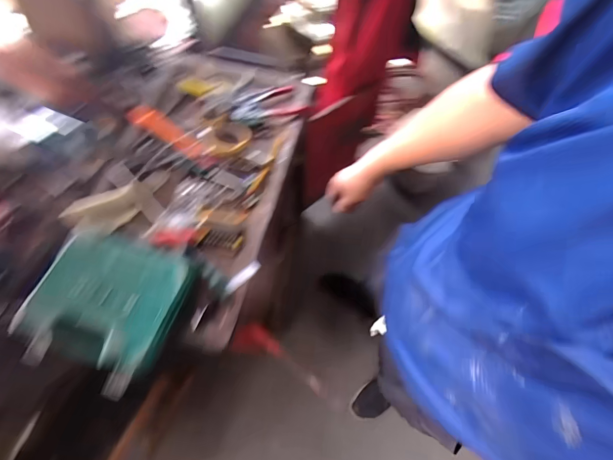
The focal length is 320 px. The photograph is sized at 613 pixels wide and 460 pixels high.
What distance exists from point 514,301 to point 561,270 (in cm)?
3.7

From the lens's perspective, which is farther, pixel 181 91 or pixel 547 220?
pixel 181 91

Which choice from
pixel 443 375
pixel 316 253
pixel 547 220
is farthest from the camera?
pixel 316 253

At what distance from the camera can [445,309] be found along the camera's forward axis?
11.08 inches

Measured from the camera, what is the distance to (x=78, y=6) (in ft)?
2.968

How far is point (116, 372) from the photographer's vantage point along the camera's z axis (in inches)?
21.61

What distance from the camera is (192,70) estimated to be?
84.5 cm

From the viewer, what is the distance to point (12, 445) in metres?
1.067

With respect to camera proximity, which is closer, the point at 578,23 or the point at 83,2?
the point at 578,23

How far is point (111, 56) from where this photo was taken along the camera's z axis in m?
0.993

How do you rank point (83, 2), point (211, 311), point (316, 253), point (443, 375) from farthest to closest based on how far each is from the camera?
point (316, 253)
point (83, 2)
point (211, 311)
point (443, 375)

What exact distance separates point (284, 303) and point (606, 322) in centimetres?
149.8

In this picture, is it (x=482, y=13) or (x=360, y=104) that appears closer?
(x=360, y=104)

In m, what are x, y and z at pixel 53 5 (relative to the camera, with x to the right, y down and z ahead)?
(-0.692, -0.615, 0.882)

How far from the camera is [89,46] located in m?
0.981

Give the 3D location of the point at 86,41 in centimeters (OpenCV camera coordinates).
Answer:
(-66.3, -56.6, 97.0)

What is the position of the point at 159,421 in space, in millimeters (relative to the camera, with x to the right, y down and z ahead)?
(-577, 750, 1265)

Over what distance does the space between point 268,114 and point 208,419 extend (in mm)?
1222

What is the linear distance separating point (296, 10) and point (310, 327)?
181.1 centimetres

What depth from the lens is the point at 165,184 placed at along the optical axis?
0.729 metres

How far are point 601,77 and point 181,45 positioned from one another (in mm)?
1112

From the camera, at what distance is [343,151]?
1610 mm

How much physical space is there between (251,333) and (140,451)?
95.0 cm
